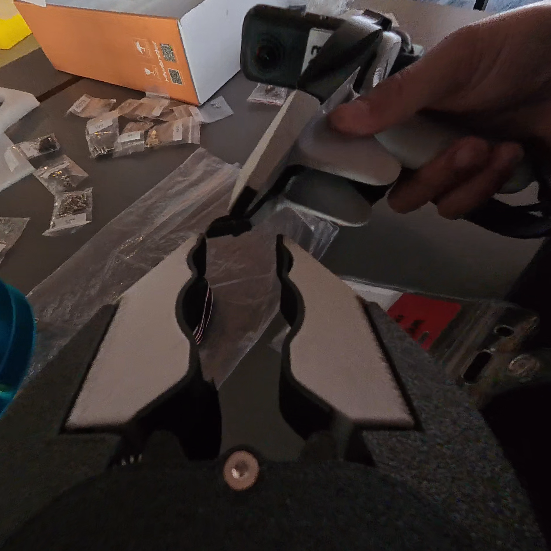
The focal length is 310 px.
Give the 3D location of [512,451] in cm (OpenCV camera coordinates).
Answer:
(11.4, 8.5, 16.9)

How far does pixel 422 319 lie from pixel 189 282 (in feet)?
0.469

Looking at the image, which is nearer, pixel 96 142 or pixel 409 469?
pixel 409 469

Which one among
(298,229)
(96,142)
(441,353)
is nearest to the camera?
(441,353)

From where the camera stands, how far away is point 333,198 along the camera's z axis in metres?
0.170

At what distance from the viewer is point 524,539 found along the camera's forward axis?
53mm

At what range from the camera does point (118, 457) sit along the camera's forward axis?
0.056 metres

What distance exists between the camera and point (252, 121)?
33.5cm

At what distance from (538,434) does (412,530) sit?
171 millimetres

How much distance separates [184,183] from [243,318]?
0.508 feet

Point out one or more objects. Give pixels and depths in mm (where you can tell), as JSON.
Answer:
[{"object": "red-carded packet", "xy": [425, 314], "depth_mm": 198}, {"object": "clear plastic bag", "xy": [155, 229]}]

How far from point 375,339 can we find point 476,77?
0.445ft

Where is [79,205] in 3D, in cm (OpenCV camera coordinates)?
(-19.2, -7.0, 28.5)

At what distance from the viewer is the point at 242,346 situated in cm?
21.1

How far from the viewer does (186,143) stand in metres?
0.324

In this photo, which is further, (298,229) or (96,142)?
(96,142)

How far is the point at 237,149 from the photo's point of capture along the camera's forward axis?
12.32 inches

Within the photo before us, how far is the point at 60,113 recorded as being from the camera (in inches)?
14.60
